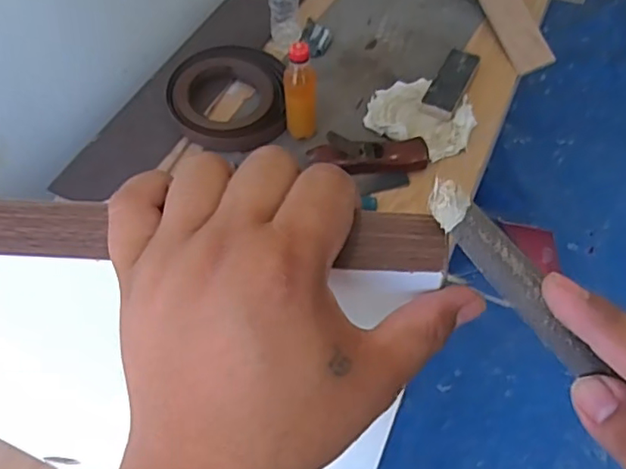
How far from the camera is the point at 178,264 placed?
199 millimetres

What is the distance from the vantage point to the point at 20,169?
39.79 inches

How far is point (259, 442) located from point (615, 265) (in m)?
1.611

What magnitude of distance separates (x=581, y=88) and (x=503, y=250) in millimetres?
1942

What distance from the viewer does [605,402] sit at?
22.0cm

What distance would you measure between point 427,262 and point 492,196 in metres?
1.454

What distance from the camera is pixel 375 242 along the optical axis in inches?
8.82

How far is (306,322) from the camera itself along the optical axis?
0.191 meters

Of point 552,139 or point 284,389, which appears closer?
point 284,389

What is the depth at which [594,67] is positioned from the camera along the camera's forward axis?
1.941 m

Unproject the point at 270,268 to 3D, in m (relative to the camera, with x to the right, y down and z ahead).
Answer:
(-0.014, 0.011, 0.188)

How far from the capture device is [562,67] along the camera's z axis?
1.980 m

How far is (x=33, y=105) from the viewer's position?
1.009 metres

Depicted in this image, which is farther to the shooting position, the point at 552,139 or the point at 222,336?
the point at 552,139

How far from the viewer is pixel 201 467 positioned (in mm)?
182

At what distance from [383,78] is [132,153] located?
1.531ft

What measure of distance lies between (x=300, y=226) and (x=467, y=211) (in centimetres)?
6.3

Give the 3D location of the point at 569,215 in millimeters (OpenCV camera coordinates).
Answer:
(703, -51, 1583)

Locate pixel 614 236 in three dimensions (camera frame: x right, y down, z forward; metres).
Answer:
(0.817, 0.005, 1.566)

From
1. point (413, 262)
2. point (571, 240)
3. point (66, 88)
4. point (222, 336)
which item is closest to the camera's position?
point (222, 336)

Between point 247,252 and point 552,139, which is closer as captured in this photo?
point 247,252

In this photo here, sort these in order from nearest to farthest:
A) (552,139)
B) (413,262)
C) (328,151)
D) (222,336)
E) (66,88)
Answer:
1. (222,336)
2. (413,262)
3. (328,151)
4. (66,88)
5. (552,139)

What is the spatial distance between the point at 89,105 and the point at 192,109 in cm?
24.4
